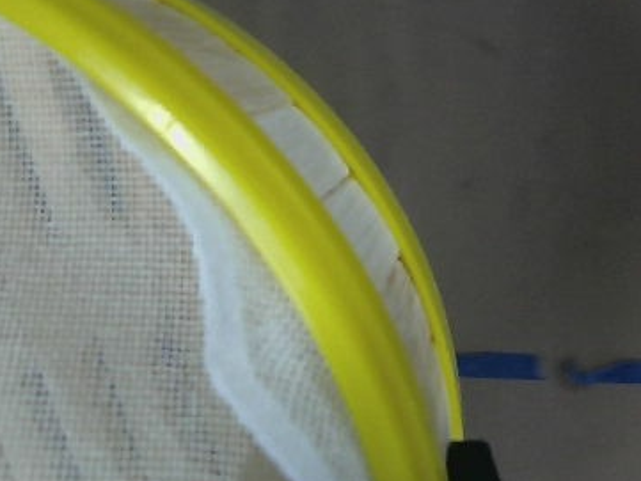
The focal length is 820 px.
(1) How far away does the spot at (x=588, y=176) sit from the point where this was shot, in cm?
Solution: 28.7
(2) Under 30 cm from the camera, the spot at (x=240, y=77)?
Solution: yes
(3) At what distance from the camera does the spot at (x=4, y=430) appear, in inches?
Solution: 7.6
